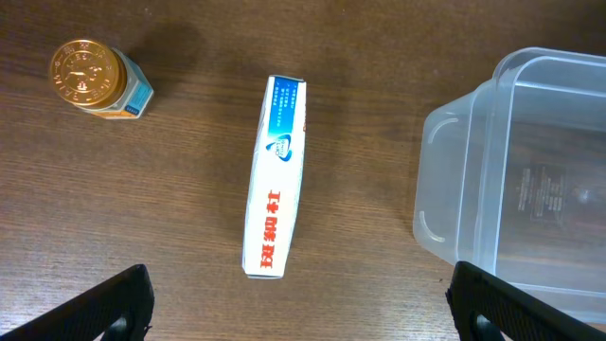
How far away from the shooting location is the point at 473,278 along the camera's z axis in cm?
8.3

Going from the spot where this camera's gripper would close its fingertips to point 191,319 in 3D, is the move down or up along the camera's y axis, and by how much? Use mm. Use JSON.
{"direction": "down", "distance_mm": 77}

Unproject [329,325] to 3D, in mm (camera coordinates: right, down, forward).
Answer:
(20, 120, 239)

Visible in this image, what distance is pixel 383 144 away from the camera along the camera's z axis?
244 millimetres

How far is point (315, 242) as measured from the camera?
0.783ft

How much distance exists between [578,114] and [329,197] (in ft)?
0.64

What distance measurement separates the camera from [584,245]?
261 mm

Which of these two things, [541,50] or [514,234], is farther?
[514,234]

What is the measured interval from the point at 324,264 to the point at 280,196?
0.271ft

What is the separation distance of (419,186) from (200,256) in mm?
180

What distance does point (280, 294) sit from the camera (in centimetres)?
23.6

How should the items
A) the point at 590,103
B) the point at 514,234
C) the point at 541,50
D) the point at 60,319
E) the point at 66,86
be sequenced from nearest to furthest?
the point at 60,319 → the point at 541,50 → the point at 66,86 → the point at 590,103 → the point at 514,234

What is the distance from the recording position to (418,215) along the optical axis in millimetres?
247

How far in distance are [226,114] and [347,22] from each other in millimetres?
120

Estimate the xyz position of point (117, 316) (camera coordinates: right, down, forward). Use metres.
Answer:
(-0.047, 0.037, 0.078)

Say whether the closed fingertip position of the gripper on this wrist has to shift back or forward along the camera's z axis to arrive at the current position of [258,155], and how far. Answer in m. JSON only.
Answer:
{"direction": "forward", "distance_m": 0.091}

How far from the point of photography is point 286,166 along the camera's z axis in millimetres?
188

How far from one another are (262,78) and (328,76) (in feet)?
0.17

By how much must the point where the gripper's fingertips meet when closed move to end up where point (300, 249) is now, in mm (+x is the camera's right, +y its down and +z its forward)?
(-2, 26, 142)

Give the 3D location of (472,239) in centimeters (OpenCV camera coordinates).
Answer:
(8.4, 3.3, 15.2)

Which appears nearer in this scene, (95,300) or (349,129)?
(95,300)

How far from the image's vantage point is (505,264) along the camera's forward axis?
254mm

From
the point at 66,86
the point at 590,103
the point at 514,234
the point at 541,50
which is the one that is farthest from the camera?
the point at 514,234

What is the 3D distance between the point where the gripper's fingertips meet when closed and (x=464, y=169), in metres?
0.13

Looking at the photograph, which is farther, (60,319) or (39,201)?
(39,201)

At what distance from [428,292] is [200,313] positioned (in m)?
0.18

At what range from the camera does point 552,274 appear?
258 mm
